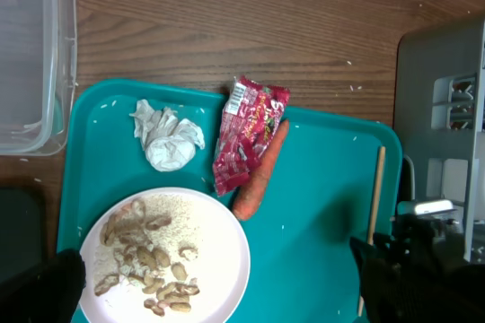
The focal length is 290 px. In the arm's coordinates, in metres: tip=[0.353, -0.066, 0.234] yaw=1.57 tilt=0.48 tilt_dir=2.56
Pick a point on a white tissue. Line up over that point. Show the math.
White tissue: pixel (170, 137)
Going straight down, the gripper lands at: (162, 178)
Offset right in the picture ≈ 0.005 m
Offset up in the picture ≈ 0.045 m
Picture right, in the arm's axes = (cos(yaw), sin(yaw)) = (cos(1.57), sin(1.57)) = (0.001, 1.000)
Picture up, in the arm's axes = (-sin(yaw), cos(yaw)) = (-1.000, 0.001)
Move = offset right × picture right + offset up × picture up = 0.005 × (0.001, 1.000) + 0.045 × (-1.000, 0.001) = (-0.045, 0.005) m
New position = tip + move = (0.353, -0.066) + (-0.045, 0.005) = (0.308, -0.061) m
Length of the move = √((-0.045)² + 0.005²) = 0.045 m
Lined up to begin with (within 0.02 m)? 0.045 ≥ 0.02, so no
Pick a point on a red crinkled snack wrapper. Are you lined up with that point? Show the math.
Red crinkled snack wrapper: pixel (255, 106)
Going straight down, the gripper lands at: (162, 178)
Offset right in the picture ≈ 0.097 m
Offset up in the picture ≈ 0.081 m
Picture right, in the arm's axes = (cos(yaw), sin(yaw)) = (cos(1.57), sin(1.57)) = (0.001, 1.000)
Picture up, in the arm's axes = (-sin(yaw), cos(yaw)) = (-1.000, 0.001)
Move = offset right × picture right + offset up × picture up = 0.097 × (0.001, 1.000) + 0.081 × (-1.000, 0.001) = (-0.081, 0.097) m
New position = tip + move = (0.353, -0.066) + (-0.081, 0.097) = (0.272, 0.031) m
Length of the move = √((-0.081)² + 0.097²) = 0.126 m
Lined up (within 0.02 m)? 0.126 ≥ 0.02, so no
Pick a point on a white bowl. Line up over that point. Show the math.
White bowl: pixel (118, 306)
Going straight down, the gripper lands at: (162, 178)
Offset right in the picture ≈ -0.049 m
Offset up in the picture ≈ -0.140 m
Picture right, in the arm's axes = (cos(yaw), sin(yaw)) = (cos(1.57), sin(1.57)) = (0.001, 1.000)
Picture up, in the arm's axes = (-sin(yaw), cos(yaw)) = (-1.000, 0.001)
Move = offset right × picture right + offset up × picture up = -0.049 × (0.001, 1.000) + (-0.140) × (-1.000, 0.001) = (0.140, -0.049) m
New position = tip + move = (0.353, -0.066) + (0.140, -0.049) = (0.493, -0.115) m
Length of the move = √(0.140² + (-0.049)²) = 0.148 m
Lined up to begin with (within 0.02 m)? 0.148 ≥ 0.02, so no
